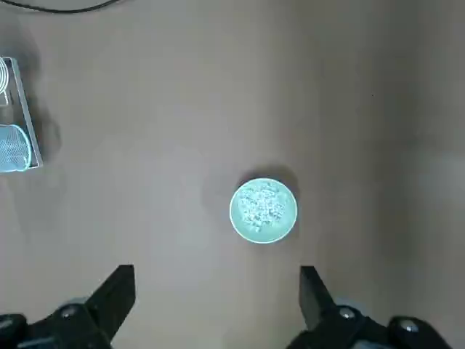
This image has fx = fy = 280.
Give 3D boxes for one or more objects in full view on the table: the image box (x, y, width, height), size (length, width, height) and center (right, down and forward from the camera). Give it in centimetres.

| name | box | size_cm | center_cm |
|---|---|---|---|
| light green bowl | [230, 178, 68, 66] | [13.3, 13.0, 4.2] | [6.3, 7.3, 59.3] |

